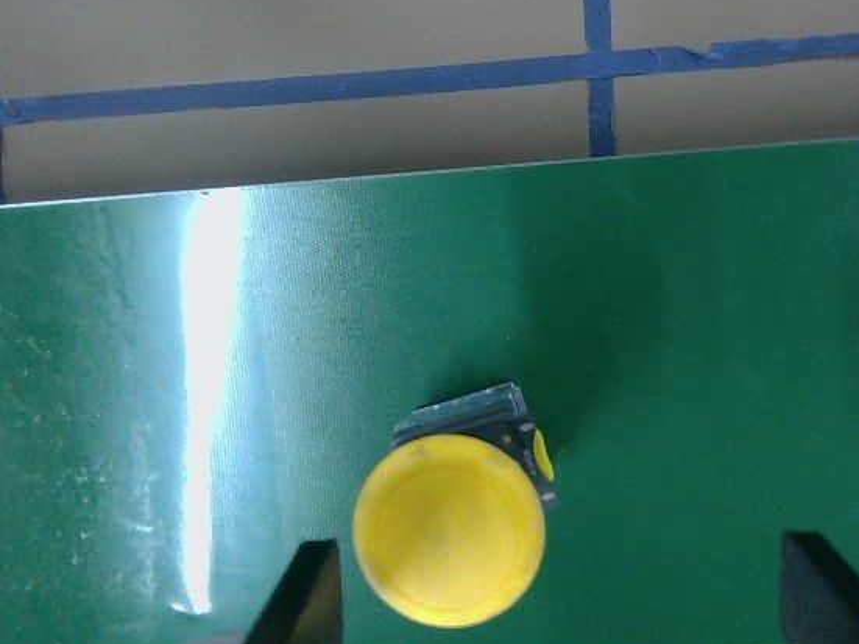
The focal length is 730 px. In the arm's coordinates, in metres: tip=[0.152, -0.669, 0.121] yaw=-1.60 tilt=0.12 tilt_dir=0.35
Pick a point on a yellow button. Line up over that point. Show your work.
Yellow button: at (448, 516)
Going straight down, the gripper lands at: (552, 503)
Error right in the image ≈ -0.023 m
Error up in the image ≈ 0.007 m
Image right, in the arm's axes = (cos(yaw), sin(yaw)) = (cos(-1.60), sin(-1.60)) = (-0.029, -1.000)
Image up, in the arm's axes = (-sin(yaw), cos(yaw)) = (1.000, -0.029)
Move = error right · image right + error up · image up = -0.023 · (-0.029, -1.000) + 0.007 · (1.000, -0.029) = (0.008, 0.023) m
New position = tip + move = (0.152, -0.669) + (0.008, 0.023) = (0.160, -0.646) m
Length of the move = √(0.008² + 0.023²) = 0.024 m
Lined up before moving (within 0.02 m)? 0.024 ≥ 0.02, so no
